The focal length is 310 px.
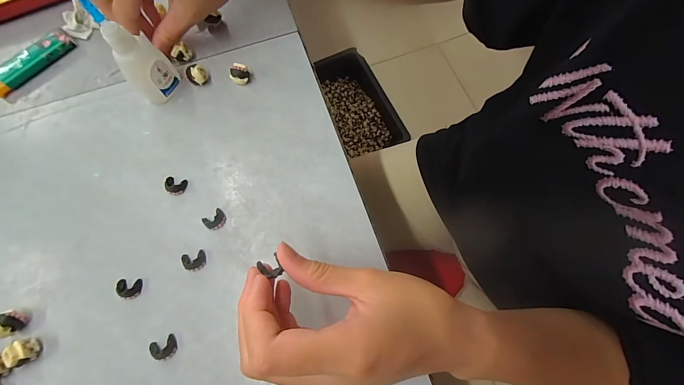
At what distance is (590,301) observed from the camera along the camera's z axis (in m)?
0.468

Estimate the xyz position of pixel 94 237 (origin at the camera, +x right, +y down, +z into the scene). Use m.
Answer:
(-0.189, 0.034, 0.234)

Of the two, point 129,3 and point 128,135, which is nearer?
point 129,3

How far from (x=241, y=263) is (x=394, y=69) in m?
1.170

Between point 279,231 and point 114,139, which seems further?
point 114,139

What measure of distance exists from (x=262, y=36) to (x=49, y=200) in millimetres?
225

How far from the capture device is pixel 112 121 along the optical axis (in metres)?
0.265

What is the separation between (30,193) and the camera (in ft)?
0.801

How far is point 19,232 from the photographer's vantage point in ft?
0.775

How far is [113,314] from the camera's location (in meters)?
0.216

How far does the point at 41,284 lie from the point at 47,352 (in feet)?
0.160

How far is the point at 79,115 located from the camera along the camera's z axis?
0.267 metres

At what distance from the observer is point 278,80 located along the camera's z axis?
27.6cm

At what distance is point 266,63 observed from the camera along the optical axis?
28.2cm

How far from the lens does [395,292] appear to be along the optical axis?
6.60 inches

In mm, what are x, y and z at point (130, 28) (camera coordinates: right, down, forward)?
(-165, -128, 239)

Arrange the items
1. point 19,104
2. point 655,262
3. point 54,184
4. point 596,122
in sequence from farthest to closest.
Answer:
point 19,104, point 54,184, point 596,122, point 655,262

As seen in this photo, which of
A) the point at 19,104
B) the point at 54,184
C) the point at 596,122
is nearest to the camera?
the point at 596,122

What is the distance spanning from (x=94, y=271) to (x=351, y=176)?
20.4 centimetres

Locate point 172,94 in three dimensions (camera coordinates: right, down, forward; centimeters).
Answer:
(-14.9, -8.6, 26.9)

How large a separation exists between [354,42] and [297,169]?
1.034 metres

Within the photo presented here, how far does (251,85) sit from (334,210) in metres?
0.137

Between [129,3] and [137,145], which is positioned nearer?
[129,3]
